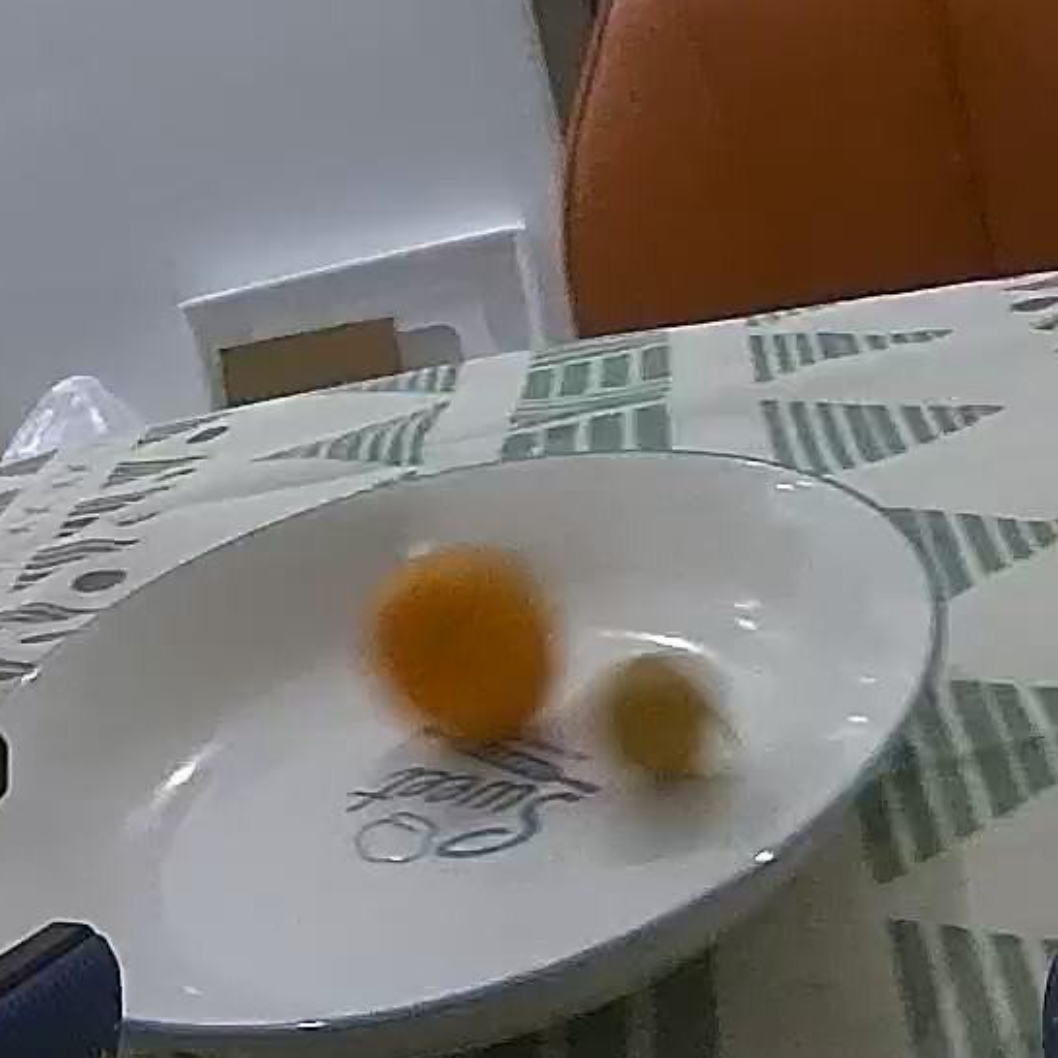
The breadth of the yellowish fruit at x=462, y=628 is about 4.0 centimeters.
From the viewpoint of this photo, the small yellow fruit at x=655, y=706 is 28.0 centimeters away.
The white plate at x=301, y=872 is at a depth of 29.0 centimeters.
Relative to the camera, the yellowish fruit at x=462, y=628 sits at a depth of 30.7 centimeters.
